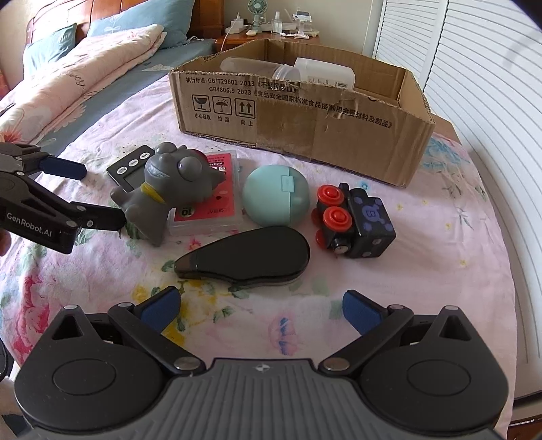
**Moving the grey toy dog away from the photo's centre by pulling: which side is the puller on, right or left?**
Left

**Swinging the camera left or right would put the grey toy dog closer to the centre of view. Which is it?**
Left

